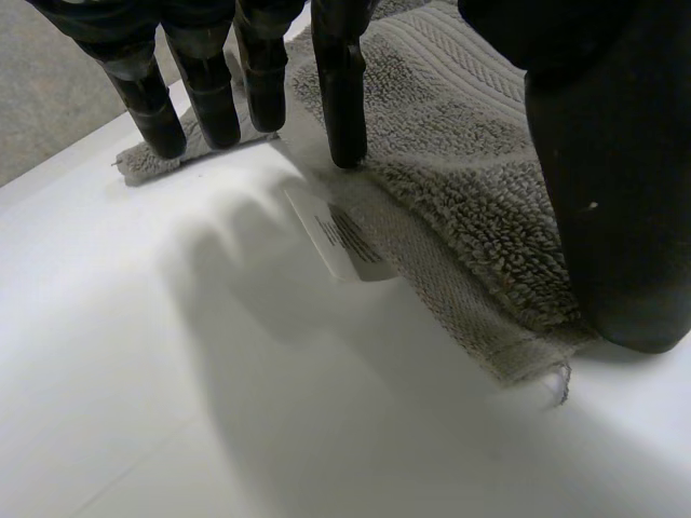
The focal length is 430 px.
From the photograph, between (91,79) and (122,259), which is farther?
(91,79)

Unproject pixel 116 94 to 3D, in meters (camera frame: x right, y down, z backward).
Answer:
(-0.293, -0.214, -0.533)

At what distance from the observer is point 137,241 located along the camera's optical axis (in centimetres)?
21.5

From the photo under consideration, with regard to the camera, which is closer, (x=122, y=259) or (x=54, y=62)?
(x=122, y=259)

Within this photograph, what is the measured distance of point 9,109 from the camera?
48.5 cm

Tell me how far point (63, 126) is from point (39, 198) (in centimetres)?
21.0

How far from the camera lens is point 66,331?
0.578 ft

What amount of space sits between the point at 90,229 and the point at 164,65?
0.388 meters

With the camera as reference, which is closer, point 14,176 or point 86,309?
point 86,309

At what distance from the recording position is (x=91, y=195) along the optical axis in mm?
306

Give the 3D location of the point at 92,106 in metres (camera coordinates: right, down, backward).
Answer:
(-0.318, -0.196, -0.525)

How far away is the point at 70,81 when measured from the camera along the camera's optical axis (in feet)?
1.655

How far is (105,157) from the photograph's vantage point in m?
0.379

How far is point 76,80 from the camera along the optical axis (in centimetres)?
50.7

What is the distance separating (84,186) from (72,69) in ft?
0.886

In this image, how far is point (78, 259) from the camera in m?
0.225

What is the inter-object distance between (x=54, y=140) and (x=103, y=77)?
0.099 metres
